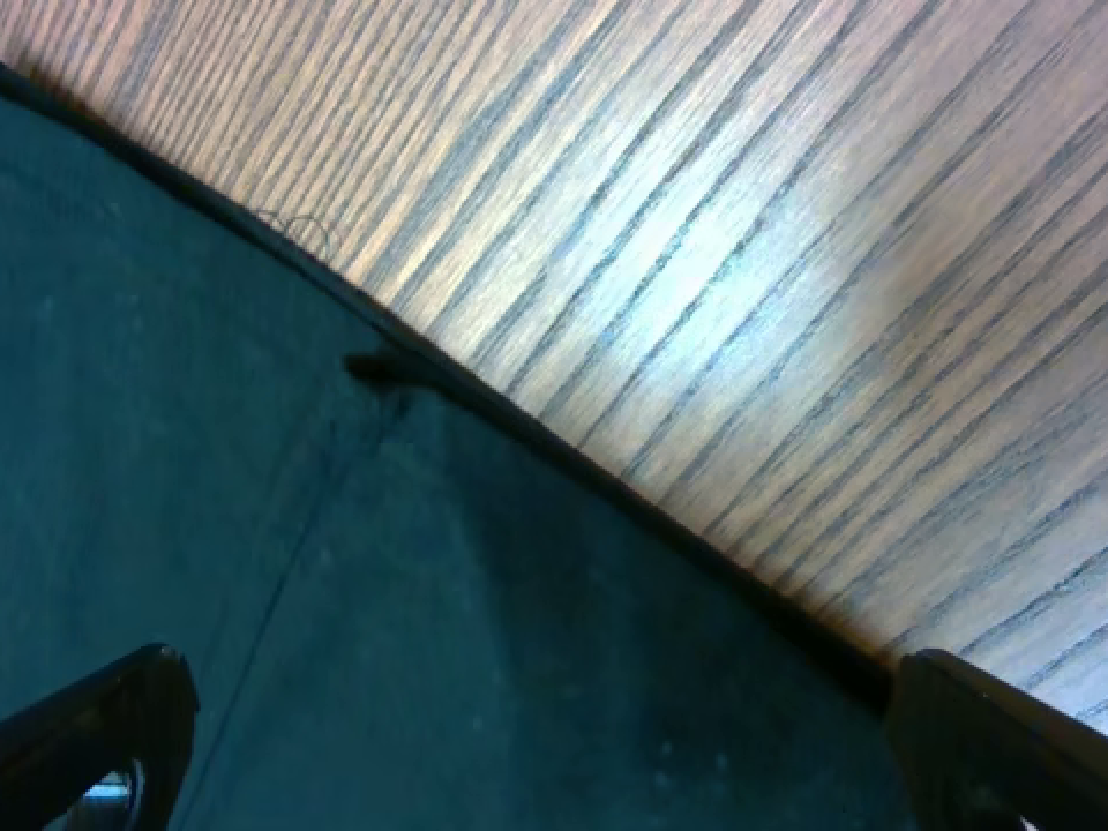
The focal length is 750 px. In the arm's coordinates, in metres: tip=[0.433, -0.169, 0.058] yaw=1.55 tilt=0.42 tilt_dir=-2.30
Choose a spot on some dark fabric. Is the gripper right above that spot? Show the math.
Dark fabric: at (148, 448)
Going straight down, the gripper lands at: (639, 537)
Gap right in the image ≈ -0.130 m
Gap up in the image ≈ 0.008 m
Image right, in the arm's axes = (cos(yaw), sin(yaw)) = (cos(1.55), sin(1.55)) = (0.021, 1.000)
Image up, in the arm's axes = (-sin(yaw), cos(yaw)) = (-1.000, 0.021)
Move = gap right · image right + gap up · image up = -0.130 · (0.021, 1.000) + 0.008 · (-1.000, 0.021) = (-0.011, -0.130) m
New position = tip + move = (0.433, -0.169) + (-0.011, -0.130) = (0.422, -0.299) m
Distance to move = √((-0.011)² + (-0.130)²) = 0.130 m
Lined up (within 0.02 m)? 0.130 ≥ 0.02, so no
